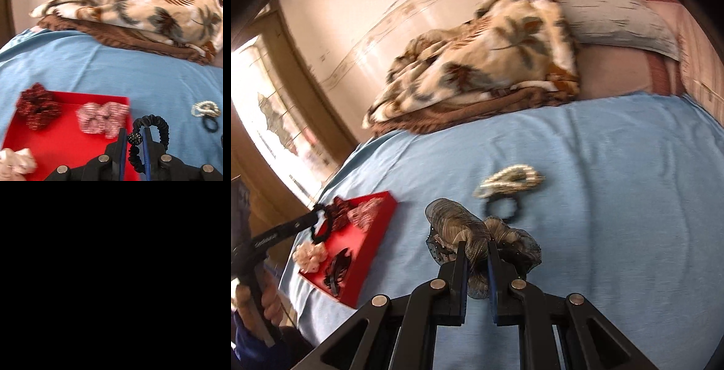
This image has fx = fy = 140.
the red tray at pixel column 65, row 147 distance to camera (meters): 0.219
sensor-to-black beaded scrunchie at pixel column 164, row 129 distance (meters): 0.127
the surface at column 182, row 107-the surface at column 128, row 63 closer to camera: surface at column 182, row 107
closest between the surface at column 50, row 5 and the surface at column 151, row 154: surface at column 151, row 154
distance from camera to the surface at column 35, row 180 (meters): 0.164
